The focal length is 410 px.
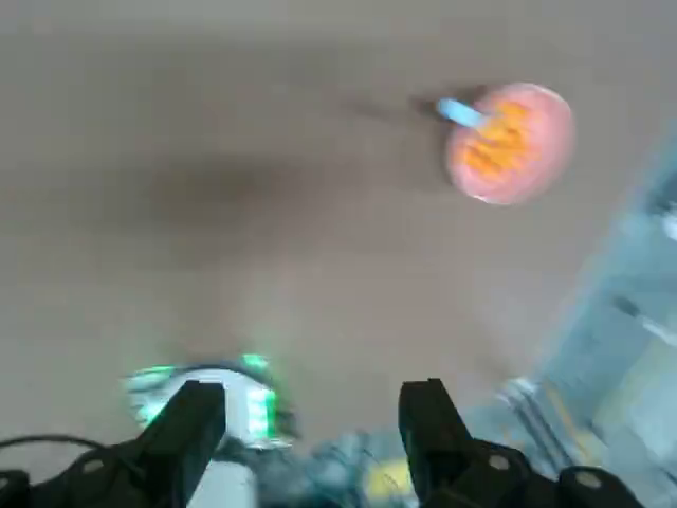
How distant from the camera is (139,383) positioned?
0.616m

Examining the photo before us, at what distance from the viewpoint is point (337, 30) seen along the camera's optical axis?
0.396 metres

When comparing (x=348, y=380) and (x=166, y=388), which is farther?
(x=348, y=380)

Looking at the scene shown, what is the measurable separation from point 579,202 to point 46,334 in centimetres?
76.1

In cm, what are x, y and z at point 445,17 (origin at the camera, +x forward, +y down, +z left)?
(41.1, -24.4, -10.5)

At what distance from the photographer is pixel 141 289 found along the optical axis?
52.0 cm

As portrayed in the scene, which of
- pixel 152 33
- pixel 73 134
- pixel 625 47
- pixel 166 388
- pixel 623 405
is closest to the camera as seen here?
pixel 152 33

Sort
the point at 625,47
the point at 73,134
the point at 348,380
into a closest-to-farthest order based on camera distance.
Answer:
the point at 73,134 → the point at 625,47 → the point at 348,380

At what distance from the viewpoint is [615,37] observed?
0.463 metres

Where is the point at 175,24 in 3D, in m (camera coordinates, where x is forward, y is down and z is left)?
(0.364, -0.210, 0.150)

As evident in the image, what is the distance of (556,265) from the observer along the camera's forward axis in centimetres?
67.1

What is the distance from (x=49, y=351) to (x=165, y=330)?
0.151 m

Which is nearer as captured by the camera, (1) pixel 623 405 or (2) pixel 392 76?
(2) pixel 392 76

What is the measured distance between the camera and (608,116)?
20.63 inches

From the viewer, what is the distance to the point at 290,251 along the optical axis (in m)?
0.537

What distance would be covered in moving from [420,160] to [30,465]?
30.80 inches

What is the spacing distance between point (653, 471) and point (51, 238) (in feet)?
10.104

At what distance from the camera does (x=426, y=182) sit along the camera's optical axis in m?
0.522

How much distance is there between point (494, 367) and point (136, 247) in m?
0.676

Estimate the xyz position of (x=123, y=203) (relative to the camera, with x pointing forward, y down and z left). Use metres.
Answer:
(0.450, -0.061, 0.242)

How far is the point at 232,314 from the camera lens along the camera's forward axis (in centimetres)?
57.7

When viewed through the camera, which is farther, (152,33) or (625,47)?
(625,47)

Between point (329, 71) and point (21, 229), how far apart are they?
37.2 cm
